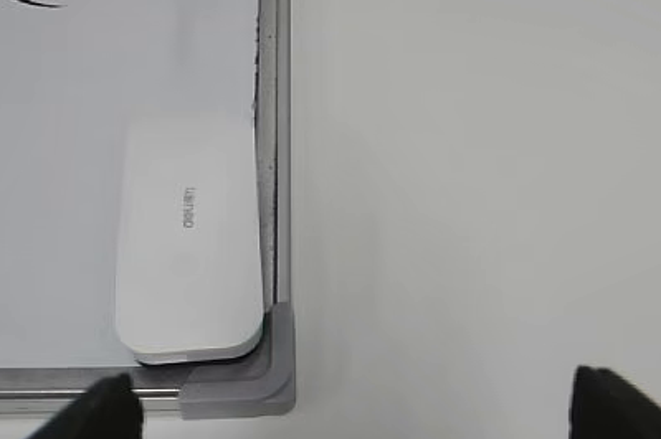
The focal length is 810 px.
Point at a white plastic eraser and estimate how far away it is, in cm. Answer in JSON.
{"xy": [187, 256], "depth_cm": 35.6}
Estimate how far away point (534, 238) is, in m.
0.403
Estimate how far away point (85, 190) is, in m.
0.395
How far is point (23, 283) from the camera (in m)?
0.362
